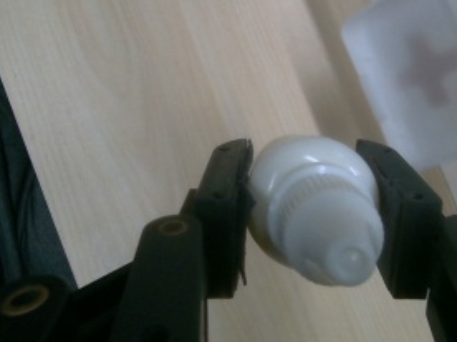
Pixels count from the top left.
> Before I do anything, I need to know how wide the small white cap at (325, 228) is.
2.3 cm
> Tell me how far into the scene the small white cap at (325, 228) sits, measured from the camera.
About 6.8 cm.
